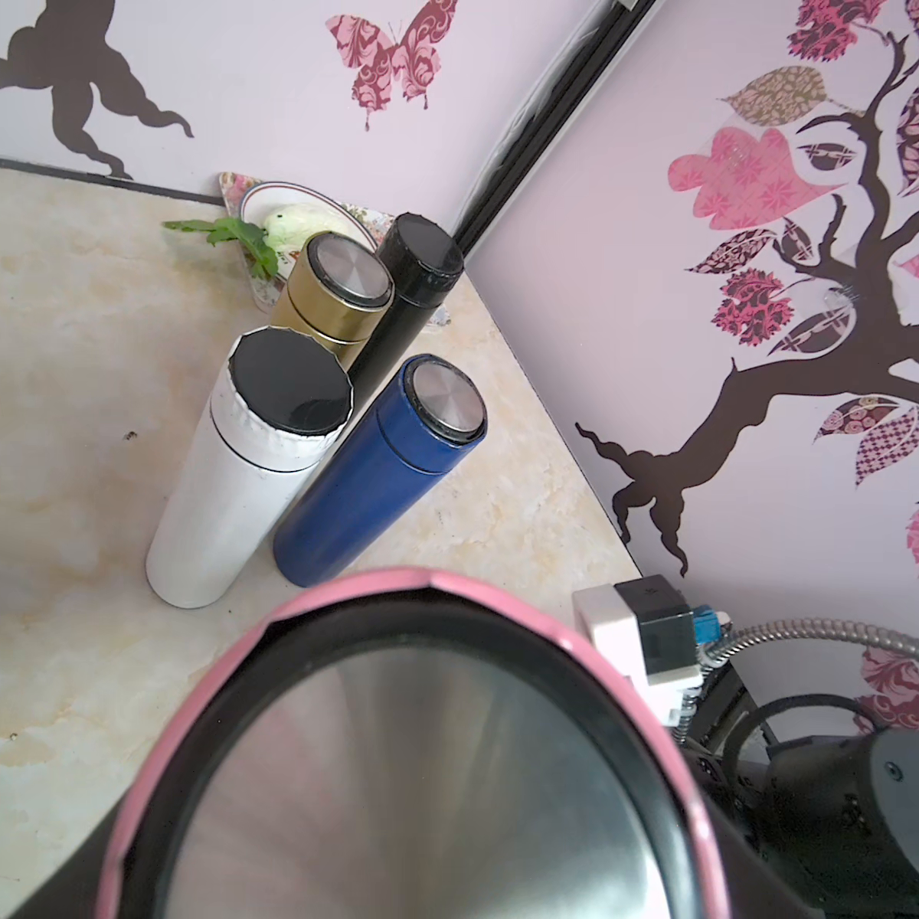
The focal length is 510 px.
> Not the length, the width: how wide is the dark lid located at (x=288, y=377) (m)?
0.06 m.
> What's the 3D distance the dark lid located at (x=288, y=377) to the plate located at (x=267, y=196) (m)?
0.50 m.
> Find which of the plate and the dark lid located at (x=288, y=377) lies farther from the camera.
The plate.
